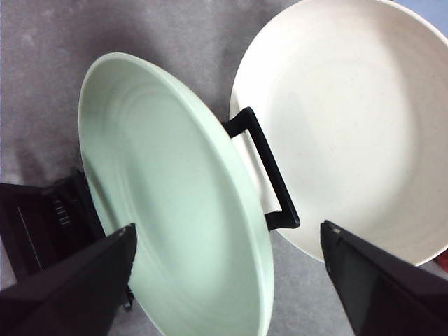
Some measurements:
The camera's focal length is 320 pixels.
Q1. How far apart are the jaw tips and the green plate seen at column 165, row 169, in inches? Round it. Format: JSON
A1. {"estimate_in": 4}

